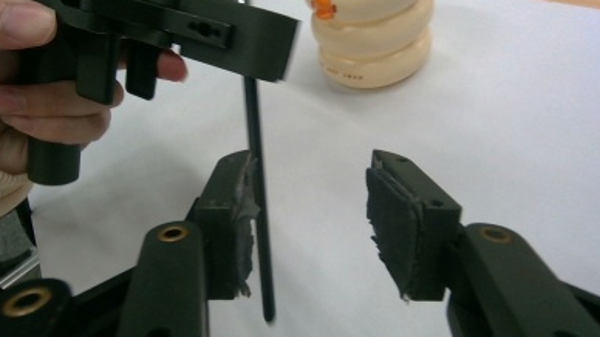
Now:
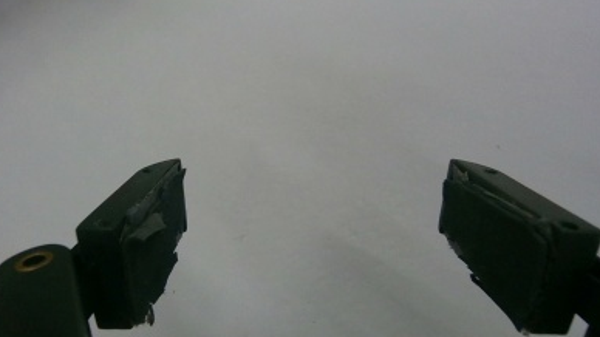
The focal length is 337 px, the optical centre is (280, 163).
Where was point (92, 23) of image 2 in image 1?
[264, 172]
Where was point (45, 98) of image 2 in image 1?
hidden
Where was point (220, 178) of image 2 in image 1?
out of view
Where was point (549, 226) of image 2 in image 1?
on the gripper
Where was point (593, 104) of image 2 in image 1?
out of view
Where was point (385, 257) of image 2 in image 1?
out of view
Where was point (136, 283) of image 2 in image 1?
on the gripper
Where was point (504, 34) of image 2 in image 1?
out of view
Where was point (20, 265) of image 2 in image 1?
on the gripper
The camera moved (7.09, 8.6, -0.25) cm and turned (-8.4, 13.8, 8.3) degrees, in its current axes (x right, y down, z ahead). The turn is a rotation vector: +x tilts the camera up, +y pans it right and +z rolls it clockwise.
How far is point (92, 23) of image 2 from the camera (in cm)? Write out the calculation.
Match in image 1: (264, 172)
Lens distortion: small
Without the rotation = (264, 172) rotated by (8.4, -13.8, -8.3) degrees = (178, 130)
Parallax in y = 130 - 23 = 107 px
Pixels from centre = 130 - 163 = -33 px
Depth = (focal length * move down - pixels from centre * move ahead) / parallax = (337 * 8.6 - (-33) * (-0.25)) / 107 = (2898.2 - 8.25) / 107 = 2889.95 / 107 = 27.0 cm
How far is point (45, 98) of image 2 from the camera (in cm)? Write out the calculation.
Match in image 1: hidden, so can't triangulate
Estimated depth: about 23.5 cm
